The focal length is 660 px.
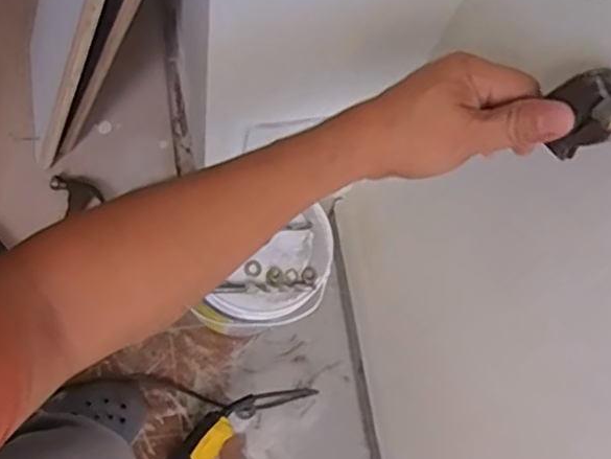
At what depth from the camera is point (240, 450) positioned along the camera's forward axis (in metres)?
0.876

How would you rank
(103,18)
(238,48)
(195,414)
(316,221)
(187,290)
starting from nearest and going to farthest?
(187,290) < (238,48) < (103,18) < (316,221) < (195,414)

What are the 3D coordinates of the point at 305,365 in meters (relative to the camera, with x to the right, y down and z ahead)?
(-0.002, 0.187, 0.917)

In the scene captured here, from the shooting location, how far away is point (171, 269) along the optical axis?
379mm

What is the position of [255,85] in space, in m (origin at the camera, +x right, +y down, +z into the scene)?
(-0.043, -0.119, 0.557)

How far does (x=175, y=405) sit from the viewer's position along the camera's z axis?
0.877 meters

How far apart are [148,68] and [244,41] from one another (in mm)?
507

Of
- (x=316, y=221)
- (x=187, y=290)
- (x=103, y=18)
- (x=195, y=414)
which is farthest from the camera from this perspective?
(x=195, y=414)

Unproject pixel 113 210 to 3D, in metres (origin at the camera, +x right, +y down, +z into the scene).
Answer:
(-0.110, -0.011, 0.368)

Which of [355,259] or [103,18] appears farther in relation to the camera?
[355,259]

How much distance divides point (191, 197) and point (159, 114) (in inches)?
25.35

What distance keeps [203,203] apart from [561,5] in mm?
234

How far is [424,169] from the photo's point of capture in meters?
0.418

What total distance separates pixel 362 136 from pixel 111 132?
648mm

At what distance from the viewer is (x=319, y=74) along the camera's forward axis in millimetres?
562

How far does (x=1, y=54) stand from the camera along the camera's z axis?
98.8 cm

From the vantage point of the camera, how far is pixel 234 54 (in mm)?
521

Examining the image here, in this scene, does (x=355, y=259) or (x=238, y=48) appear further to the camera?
(x=355, y=259)

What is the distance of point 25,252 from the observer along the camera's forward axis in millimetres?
342

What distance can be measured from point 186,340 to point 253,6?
1.731 ft

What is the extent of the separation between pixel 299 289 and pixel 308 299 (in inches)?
0.84

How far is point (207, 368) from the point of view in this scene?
903mm
